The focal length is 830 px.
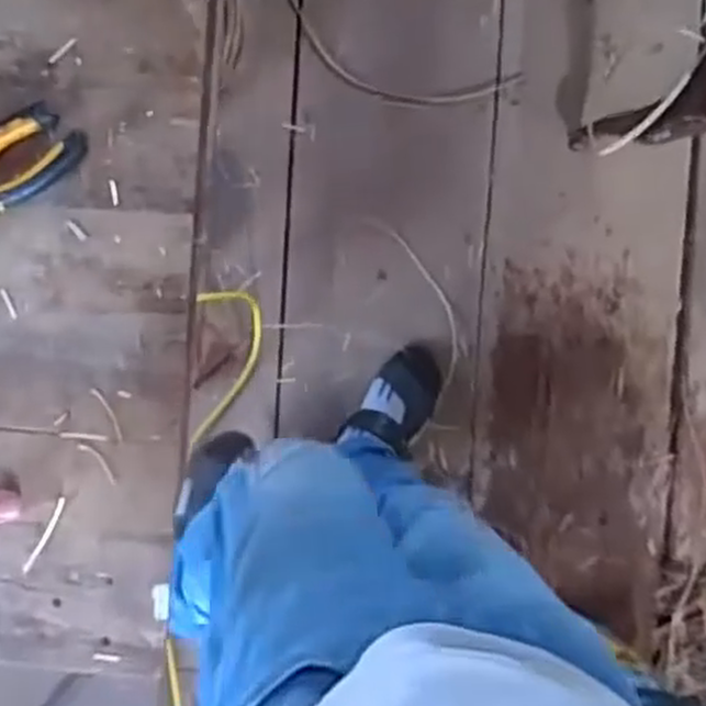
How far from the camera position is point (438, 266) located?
4.497ft

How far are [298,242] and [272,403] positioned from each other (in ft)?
0.867

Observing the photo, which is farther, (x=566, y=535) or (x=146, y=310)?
(x=566, y=535)

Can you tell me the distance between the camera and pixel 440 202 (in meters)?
1.352

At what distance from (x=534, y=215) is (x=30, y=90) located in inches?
38.30

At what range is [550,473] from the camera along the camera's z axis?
146.6cm

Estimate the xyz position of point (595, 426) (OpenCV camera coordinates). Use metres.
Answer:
(0.380, 0.104, 1.471)

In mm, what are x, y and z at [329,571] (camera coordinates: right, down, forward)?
(-24, 162, 674)

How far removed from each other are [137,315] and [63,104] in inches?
6.17

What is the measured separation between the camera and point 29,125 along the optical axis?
0.517m

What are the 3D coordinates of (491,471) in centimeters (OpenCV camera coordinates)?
(21.0, 17.9, 144.5)

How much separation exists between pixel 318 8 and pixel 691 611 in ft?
3.993

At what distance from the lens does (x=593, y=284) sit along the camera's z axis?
1404 millimetres

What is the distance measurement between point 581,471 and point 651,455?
11.8 cm

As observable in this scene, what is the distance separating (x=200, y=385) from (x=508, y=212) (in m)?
0.563

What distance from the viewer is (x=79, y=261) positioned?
1.815 feet

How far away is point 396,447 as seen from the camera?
4.500 feet

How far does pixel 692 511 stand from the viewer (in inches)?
60.42

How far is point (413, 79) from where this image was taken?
1.301 meters
